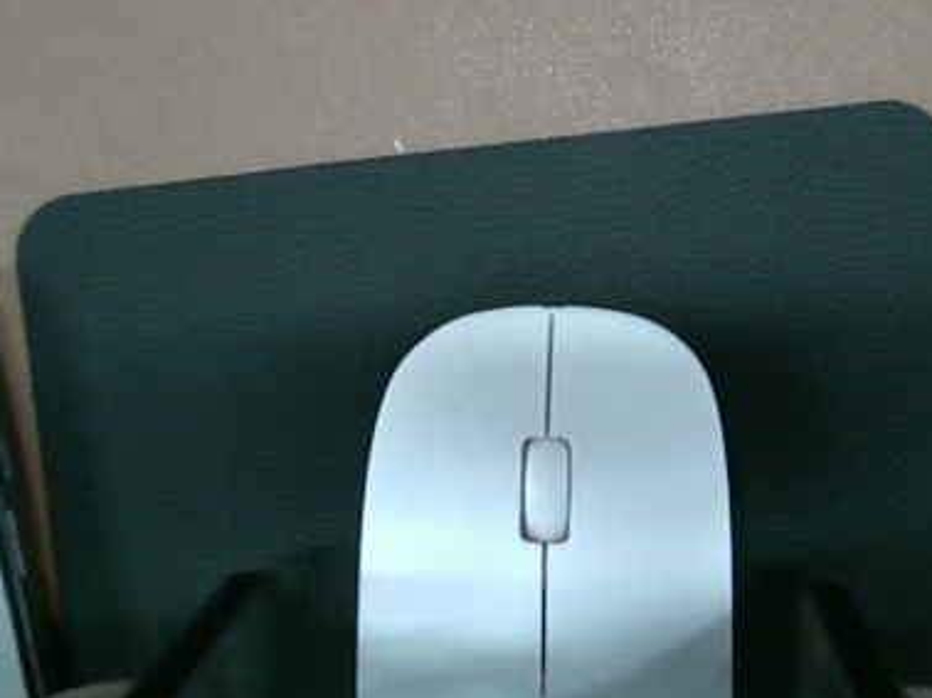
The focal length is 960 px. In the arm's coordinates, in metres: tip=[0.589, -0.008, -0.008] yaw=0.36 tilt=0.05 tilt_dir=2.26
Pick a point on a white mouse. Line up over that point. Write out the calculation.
White mouse: at (546, 598)
Spot straight below the gripper: (539, 606)
Offset right in the picture ~ 0.003 m
Offset up in the picture ~ 0.012 m
Picture right, in the arm's axes = (cos(yaw), sin(yaw)) = (cos(0.36), sin(0.36)) = (0.936, 0.352)
Picture up, in the arm's axes = (-sin(yaw), cos(yaw)) = (-0.352, 0.936)
Move = offset right * picture right + offset up * picture up = 0.003 * (0.936, 0.352) + 0.012 * (-0.352, 0.936) = (-0.001, 0.012) m
Target = tip + move = (0.589, -0.008) + (-0.001, 0.012) = (0.588, 0.004) m
Distance to move = sqrt((-0.001)**2 + 0.012**2) = 0.012 m
Lined up already (within 0.02 m)? 0.012 < 0.02, so yes
